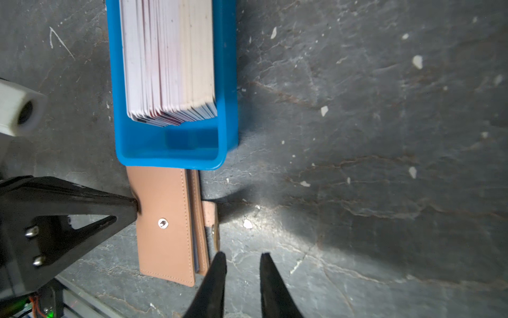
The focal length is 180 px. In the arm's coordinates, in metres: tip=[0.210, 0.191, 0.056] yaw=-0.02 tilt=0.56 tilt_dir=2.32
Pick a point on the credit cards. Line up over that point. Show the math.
Credit cards: pixel (168, 60)
Spot straight below the gripper: (270, 224)
Error right in the picture ≈ -0.047 m
Error up in the picture ≈ 0.102 m
Picture right, in the arm's axes = (cos(yaw), sin(yaw)) = (cos(-0.02), sin(-0.02)) = (1.000, -0.020)
Picture up, in the arm's axes = (-sin(yaw), cos(yaw)) = (0.020, 1.000)
Move = error right × picture right + error up × picture up = -0.047 × (1.000, -0.020) + 0.102 × (0.020, 1.000) = (-0.045, 0.103) m
Goal = tip + move = (0.210, 0.191) + (-0.045, 0.103) = (0.165, 0.294) m
Length of the move = √((-0.045)² + 0.103²) = 0.112 m
Lined up before moving (within 0.02 m)? 0.112 ≥ 0.02, so no
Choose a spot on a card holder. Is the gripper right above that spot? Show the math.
Card holder: pixel (164, 219)
Spot straight below the gripper: (270, 224)
Error right in the picture ≈ -0.093 m
Error up in the picture ≈ -0.006 m (measured in the arm's xy plane; from this camera angle, the point appears above the landing spot)
Picture right, in the arm's axes = (cos(yaw), sin(yaw)) = (cos(-0.02), sin(-0.02)) = (1.000, -0.020)
Picture up, in the arm's axes = (-sin(yaw), cos(yaw)) = (0.020, 1.000)
Move = error right × picture right + error up × picture up = -0.093 × (1.000, -0.020) + (-0.006) × (0.020, 1.000) = (-0.093, -0.004) m
Goal = tip + move = (0.210, 0.191) + (-0.093, -0.004) = (0.117, 0.187) m
Length of the move = √((-0.093)² + (-0.004)²) = 0.093 m
Lined up (within 0.02 m)? 0.093 ≥ 0.02, so no
